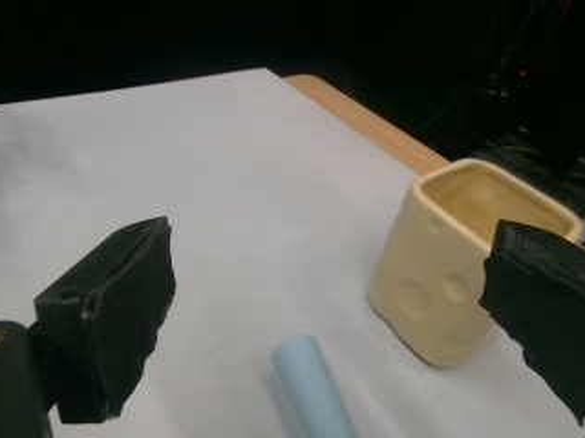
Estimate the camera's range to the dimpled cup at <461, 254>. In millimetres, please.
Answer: That's 218 mm.
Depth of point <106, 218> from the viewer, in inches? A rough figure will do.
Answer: About 13 in.
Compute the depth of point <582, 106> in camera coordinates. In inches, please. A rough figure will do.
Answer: It's 60 in away.
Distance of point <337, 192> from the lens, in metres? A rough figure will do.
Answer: About 0.41 m from the camera.
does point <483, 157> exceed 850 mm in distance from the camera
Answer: Yes
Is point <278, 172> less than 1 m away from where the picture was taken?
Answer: Yes
